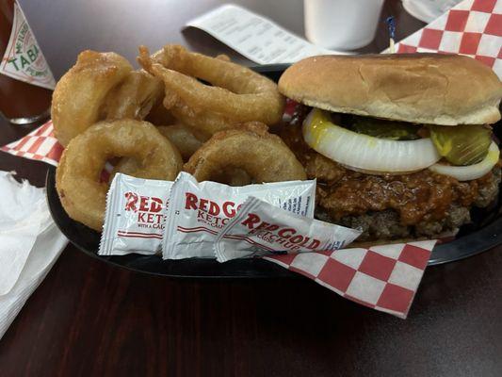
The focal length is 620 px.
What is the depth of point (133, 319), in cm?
32.5
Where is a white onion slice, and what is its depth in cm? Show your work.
Location: (366, 147)
Opposite edges: (303, 132), (435, 162)
Apparent span = √((435 − 303)² + (162 − 132)²) = 135 px
Physical span ≈ 7.3 cm
Distance from the camera = focal length × physical span / apparent span = 620 × 7.3 / 135 = 33.5 cm
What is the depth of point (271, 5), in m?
0.639
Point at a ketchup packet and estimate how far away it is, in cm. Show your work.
Location: (218, 208)
Opposite edges: (166, 227), (315, 184)
Apparent span = √((315 − 166)² + (227 − 184)²) = 155 px
Physical span ≈ 7.7 cm
Distance from the camera = focal length × physical span / apparent span = 620 × 7.7 / 155 = 30.8 cm
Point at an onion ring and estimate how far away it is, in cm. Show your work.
Location: (218, 97)
Opposite edges: (139, 61), (281, 112)
Apparent span = √((281 − 139)² + (112 − 61)²) = 151 px
Physical span ≈ 8.7 cm
Distance from the camera = focal length × physical span / apparent span = 620 × 8.7 / 151 = 35.7 cm
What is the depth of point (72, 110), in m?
0.341
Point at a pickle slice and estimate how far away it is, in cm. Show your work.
Location: (385, 129)
Opposite edges: (352, 124), (419, 137)
Apparent span = √((419 − 352)² + (137 − 124)²) = 68 px
Physical span ≈ 3.7 cm
Distance from the camera = focal length × physical span / apparent span = 620 × 3.7 / 68 = 33.7 cm
